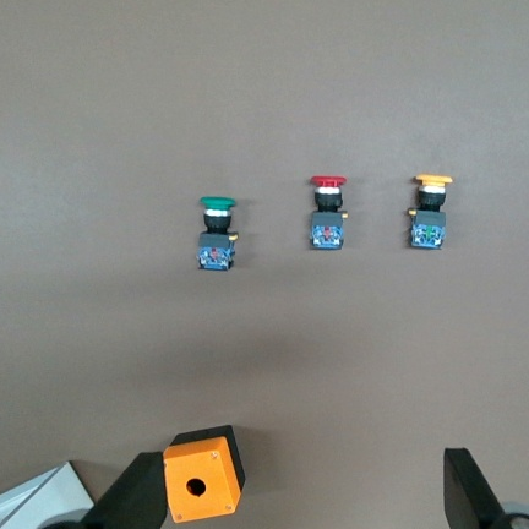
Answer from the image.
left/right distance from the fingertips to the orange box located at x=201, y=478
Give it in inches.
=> left: 5.3 in
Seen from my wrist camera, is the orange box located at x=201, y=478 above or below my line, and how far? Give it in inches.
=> down: 7.5 in
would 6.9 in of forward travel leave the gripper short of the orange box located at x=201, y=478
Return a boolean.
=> true
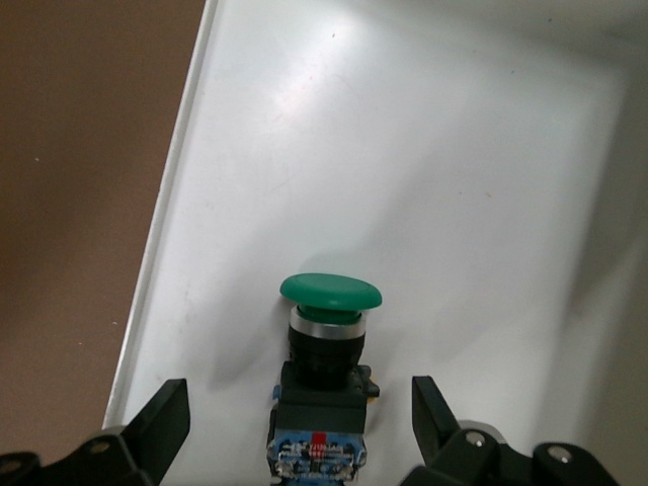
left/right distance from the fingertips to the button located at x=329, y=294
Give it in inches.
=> right: 0.5 in
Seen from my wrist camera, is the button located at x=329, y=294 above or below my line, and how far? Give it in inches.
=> up: 1.7 in
